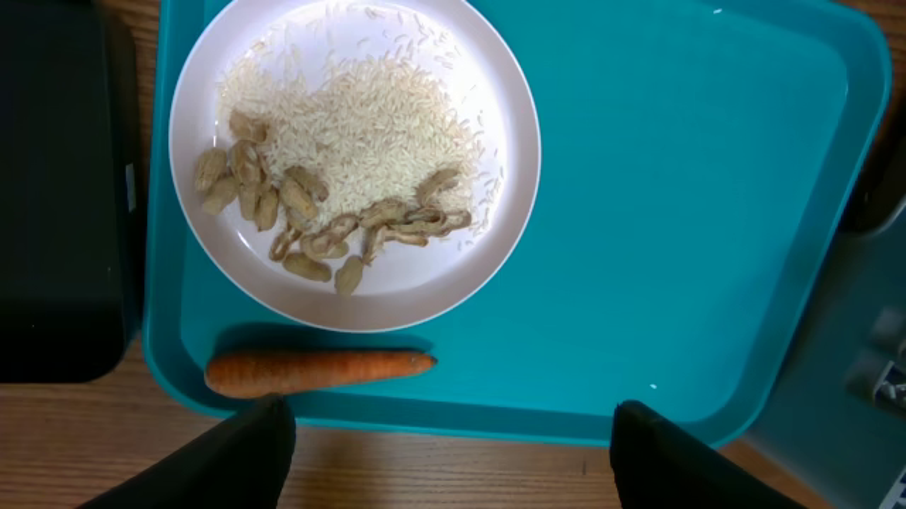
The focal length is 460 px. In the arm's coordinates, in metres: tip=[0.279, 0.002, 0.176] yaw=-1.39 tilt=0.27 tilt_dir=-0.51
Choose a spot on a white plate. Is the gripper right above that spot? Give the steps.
White plate: at (419, 282)
Going straight down, the gripper lands at: (399, 241)
Offset right in the picture ≈ 0.012 m
Offset up in the picture ≈ -0.026 m
Picture right, in the arm's axes = (cos(yaw), sin(yaw)) = (cos(-1.39), sin(-1.39)) = (0.180, -0.984)
Picture up, in the arm's axes = (-sin(yaw), cos(yaw)) = (0.984, 0.180)
Move = offset right × picture right + offset up × picture up = 0.012 × (0.180, -0.984) + (-0.026) × (0.984, 0.180) = (-0.023, -0.016) m
Target = tip + move = (0.279, 0.002) + (-0.023, -0.016) = (0.256, -0.014) m
Length of the move = √((-0.023)² + (-0.016)²) = 0.028 m
Lined up (within 0.02 m)? 0.028 ≥ 0.02, so no
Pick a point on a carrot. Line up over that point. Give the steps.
Carrot: at (247, 375)
Going straight down, the gripper lands at: (399, 241)
Offset right in the picture ≈ -0.085 m
Offset up in the picture ≈ -0.071 m
Picture right, in the arm's axes = (cos(yaw), sin(yaw)) = (cos(-1.39), sin(-1.39)) = (0.180, -0.984)
Picture up, in the arm's axes = (-sin(yaw), cos(yaw)) = (0.984, 0.180)
Move = offset right × picture right + offset up × picture up = -0.085 × (0.180, -0.984) + (-0.071) × (0.984, 0.180) = (-0.085, 0.071) m
Target = tip + move = (0.279, 0.002) + (-0.085, 0.071) = (0.194, 0.073) m
Length of the move = √((-0.085)² + 0.071²) = 0.111 m
Lined up already (within 0.02 m)? 0.111 ≥ 0.02, so no
